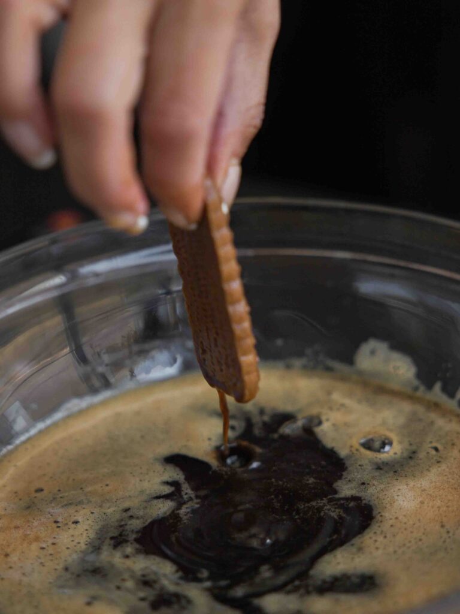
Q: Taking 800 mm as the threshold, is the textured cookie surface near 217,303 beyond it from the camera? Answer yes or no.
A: No.
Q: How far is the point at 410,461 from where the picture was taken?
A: Approximately 37.3 cm.
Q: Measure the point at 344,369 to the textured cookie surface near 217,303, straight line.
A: That's roughly 9.9 cm.
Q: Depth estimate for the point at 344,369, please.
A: Around 42.1 cm.
